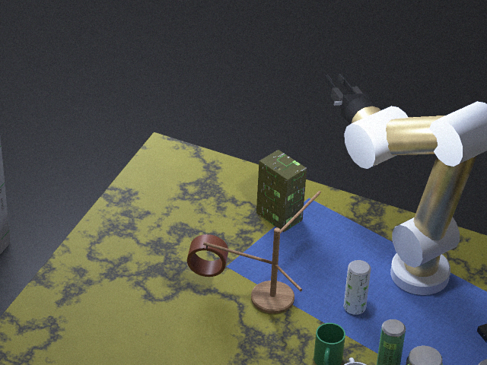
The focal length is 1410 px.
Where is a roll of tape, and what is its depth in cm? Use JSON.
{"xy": [206, 265], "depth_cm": 335.6}
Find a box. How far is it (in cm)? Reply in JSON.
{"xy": [281, 189], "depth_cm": 346.5}
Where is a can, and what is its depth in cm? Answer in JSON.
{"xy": [357, 287], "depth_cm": 326.1}
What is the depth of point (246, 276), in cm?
341.1
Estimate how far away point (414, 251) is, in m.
3.309
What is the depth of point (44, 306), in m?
3.311
